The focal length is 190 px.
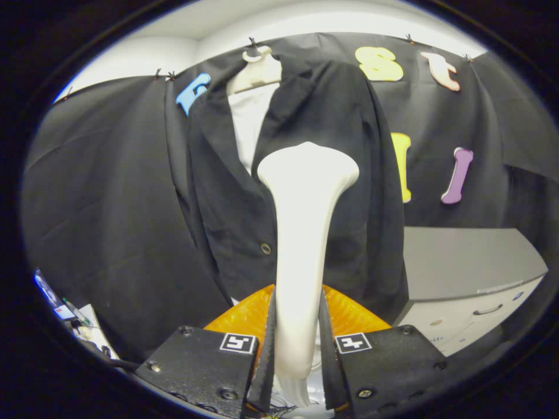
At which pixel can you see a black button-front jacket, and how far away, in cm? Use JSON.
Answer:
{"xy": [324, 116], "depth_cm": 24.9}

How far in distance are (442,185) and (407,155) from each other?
222 millimetres

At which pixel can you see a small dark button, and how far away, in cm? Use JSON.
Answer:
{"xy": [265, 248], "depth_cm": 34.6}

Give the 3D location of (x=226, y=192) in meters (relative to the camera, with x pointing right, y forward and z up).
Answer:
(-0.104, 0.352, 0.037)

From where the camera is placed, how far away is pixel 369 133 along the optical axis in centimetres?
24.9

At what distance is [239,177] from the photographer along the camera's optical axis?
0.317m

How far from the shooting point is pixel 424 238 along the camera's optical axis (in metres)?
0.368

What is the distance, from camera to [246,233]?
356 millimetres

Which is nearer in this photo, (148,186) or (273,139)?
(273,139)

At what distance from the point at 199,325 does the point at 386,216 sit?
4.945ft

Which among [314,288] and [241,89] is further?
[241,89]

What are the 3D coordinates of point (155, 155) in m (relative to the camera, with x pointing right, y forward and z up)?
(-0.680, 0.800, 0.333)

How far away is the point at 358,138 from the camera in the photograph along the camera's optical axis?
0.248 metres

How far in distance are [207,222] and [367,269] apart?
1.166 feet

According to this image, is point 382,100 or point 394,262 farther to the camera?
point 382,100

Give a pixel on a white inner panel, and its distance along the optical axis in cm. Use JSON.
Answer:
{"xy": [248, 125], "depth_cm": 30.7}

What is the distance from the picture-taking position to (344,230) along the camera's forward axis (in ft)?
0.932

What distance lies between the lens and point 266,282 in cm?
36.1

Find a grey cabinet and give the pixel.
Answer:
[464, 262]

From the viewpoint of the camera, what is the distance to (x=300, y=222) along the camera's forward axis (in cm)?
13.4

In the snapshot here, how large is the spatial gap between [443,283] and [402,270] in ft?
0.329

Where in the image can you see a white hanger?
[254, 70]
